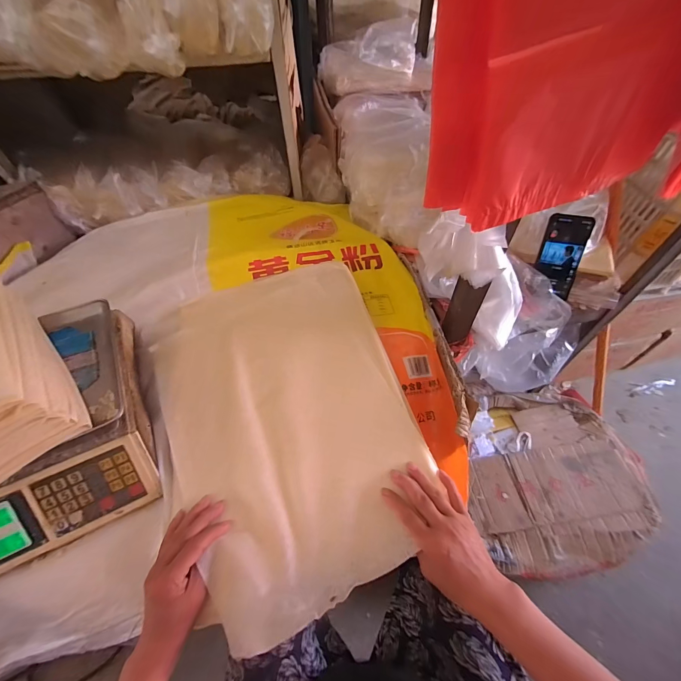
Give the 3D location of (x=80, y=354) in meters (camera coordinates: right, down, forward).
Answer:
(-0.382, 0.021, 0.460)

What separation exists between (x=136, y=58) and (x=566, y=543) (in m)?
1.34

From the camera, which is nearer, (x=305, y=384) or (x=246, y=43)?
(x=305, y=384)

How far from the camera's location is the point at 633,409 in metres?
1.01

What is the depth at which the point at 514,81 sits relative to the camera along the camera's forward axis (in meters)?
0.20

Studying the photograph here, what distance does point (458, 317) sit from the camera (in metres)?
0.53

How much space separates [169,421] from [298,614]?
0.979 ft

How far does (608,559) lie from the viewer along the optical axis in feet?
2.28

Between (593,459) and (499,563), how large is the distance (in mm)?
363

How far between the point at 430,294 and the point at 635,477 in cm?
71.8

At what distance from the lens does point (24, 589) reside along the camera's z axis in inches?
14.84

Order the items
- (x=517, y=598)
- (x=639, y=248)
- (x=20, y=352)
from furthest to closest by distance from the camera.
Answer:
(x=639, y=248) → (x=20, y=352) → (x=517, y=598)

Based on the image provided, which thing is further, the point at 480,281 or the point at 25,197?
the point at 25,197

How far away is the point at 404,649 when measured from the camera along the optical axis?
0.43 metres

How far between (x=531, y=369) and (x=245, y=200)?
83.0 centimetres

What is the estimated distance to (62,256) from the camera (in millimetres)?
738

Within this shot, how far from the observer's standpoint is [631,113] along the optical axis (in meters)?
0.23

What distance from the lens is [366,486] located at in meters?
0.41

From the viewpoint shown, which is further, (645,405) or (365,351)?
(645,405)

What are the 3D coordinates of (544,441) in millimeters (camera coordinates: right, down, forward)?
(544, 269, 831)

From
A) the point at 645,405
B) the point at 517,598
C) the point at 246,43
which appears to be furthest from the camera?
the point at 645,405

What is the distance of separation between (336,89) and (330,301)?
2.679 feet

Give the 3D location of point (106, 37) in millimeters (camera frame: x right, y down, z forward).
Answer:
(-419, -543, 560)
